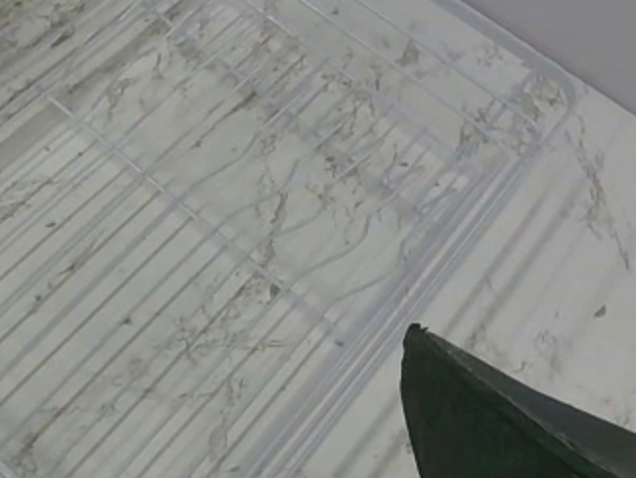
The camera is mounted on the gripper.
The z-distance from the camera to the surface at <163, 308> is 19.0 in.
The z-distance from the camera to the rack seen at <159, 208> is 20.3 in.
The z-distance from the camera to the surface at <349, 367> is 19.6 in.
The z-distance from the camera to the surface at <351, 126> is 23.0 in.
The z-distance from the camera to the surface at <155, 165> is 20.8 in.
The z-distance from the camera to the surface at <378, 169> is 22.5 in.
